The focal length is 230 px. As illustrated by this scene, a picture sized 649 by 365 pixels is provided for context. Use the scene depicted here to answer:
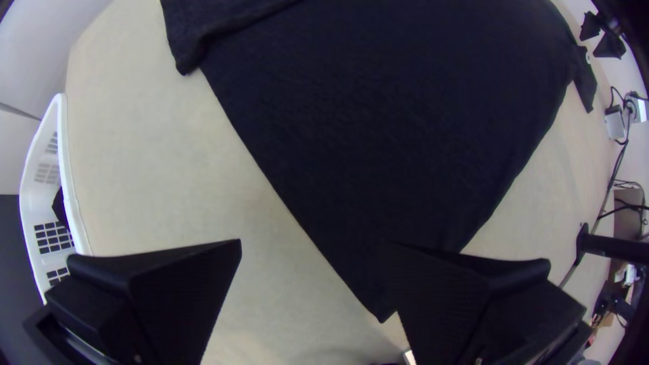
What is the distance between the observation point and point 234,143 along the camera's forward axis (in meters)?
0.177

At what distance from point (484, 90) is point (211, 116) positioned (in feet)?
0.838

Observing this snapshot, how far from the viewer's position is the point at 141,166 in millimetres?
183

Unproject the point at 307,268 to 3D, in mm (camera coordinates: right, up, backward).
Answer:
(-1, -62, -171)

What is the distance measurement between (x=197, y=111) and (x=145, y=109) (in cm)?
7.0

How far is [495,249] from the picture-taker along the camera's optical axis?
6.32 inches

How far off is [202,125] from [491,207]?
263 mm

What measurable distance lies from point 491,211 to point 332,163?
0.150 metres

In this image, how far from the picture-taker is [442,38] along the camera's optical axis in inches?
6.57

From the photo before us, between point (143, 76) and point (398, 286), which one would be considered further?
point (143, 76)

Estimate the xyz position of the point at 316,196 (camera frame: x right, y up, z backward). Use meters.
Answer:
(0.006, -0.007, -0.172)

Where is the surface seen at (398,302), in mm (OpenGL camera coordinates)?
(39, -50, -86)

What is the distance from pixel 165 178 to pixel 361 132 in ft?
0.562

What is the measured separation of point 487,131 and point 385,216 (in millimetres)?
130

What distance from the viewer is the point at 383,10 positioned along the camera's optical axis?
16.9 centimetres

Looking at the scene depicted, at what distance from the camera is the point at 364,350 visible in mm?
166

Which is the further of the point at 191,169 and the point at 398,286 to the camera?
the point at 191,169

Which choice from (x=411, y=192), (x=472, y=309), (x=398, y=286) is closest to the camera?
(x=472, y=309)

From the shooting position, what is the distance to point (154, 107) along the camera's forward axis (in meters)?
0.184

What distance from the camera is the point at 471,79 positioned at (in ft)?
0.541

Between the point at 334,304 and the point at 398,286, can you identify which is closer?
the point at 398,286

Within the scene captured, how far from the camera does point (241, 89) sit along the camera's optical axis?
0.176m

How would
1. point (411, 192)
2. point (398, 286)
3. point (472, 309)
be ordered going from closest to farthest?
1. point (472, 309)
2. point (398, 286)
3. point (411, 192)
